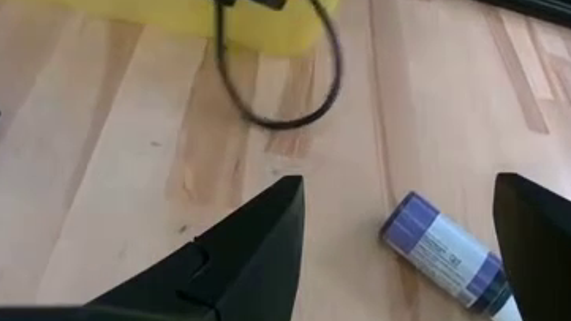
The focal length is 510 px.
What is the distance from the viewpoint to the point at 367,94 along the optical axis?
1.343 ft

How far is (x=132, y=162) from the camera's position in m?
0.320

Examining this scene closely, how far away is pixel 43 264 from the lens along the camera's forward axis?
27.3 centimetres

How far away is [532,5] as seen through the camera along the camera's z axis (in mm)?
560

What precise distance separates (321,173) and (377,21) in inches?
7.97

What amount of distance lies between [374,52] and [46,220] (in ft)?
0.931

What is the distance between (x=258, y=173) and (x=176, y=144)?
0.054 metres

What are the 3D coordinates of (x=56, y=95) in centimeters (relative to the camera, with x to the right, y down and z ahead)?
(-13.9, -4.1, 33.8)

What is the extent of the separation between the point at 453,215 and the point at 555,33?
34.7 cm

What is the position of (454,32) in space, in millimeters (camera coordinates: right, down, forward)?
(174, -132, 502)

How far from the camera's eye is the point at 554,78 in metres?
0.495

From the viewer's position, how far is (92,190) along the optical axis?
304 millimetres

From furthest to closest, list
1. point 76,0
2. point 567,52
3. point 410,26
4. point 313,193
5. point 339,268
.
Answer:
point 567,52, point 410,26, point 76,0, point 313,193, point 339,268

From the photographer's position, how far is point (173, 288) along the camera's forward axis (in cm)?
6.6

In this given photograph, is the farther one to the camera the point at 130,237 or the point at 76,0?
the point at 76,0

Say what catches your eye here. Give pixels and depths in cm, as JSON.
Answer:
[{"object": "purple bottle", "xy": [448, 252], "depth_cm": 29.2}]

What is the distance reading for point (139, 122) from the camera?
0.340m

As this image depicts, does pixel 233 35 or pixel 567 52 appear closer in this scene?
pixel 233 35
